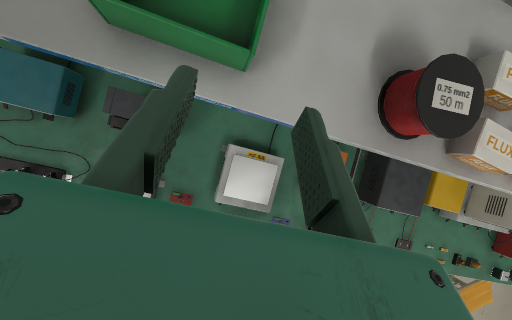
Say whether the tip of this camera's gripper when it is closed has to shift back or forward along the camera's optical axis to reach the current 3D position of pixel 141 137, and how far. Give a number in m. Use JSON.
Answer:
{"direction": "back", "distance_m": 0.068}

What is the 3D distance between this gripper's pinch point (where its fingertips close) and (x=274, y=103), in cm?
11.9

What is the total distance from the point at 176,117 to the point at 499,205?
1448mm

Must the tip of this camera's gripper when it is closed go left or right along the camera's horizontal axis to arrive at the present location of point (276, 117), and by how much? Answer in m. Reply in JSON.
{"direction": "right", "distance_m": 0.028}

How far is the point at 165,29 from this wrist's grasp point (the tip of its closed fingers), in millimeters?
116

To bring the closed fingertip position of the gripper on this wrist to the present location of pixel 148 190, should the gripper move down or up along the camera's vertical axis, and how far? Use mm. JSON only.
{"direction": "down", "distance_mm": 50}

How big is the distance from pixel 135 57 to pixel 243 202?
74.4 cm

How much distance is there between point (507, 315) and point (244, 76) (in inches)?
164.63

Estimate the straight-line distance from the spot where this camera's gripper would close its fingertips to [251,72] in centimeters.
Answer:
12.0

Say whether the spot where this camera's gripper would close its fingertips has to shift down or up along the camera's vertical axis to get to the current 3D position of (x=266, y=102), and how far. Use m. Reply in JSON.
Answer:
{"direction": "up", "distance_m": 0.026}

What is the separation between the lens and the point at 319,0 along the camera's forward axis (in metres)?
0.255

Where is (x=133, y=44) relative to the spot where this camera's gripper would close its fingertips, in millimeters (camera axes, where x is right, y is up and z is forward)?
(-117, 75, 79)

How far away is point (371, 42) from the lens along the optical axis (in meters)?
0.273

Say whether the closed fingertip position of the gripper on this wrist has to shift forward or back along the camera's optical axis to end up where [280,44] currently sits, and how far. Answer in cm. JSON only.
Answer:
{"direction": "forward", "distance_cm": 10.9}

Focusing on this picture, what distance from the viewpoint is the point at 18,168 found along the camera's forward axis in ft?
2.634

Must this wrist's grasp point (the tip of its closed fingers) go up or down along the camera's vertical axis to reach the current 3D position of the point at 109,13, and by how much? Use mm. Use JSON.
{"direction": "up", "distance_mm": 87}

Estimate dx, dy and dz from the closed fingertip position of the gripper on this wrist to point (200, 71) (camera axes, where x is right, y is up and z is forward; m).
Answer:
(-0.055, 0.055, 0.094)

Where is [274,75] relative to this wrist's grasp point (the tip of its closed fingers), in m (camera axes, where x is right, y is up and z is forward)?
(0.025, 0.057, 0.111)

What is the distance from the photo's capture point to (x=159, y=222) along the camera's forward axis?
4.4 centimetres

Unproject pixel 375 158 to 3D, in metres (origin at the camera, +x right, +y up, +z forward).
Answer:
(0.554, 0.007, 1.033)
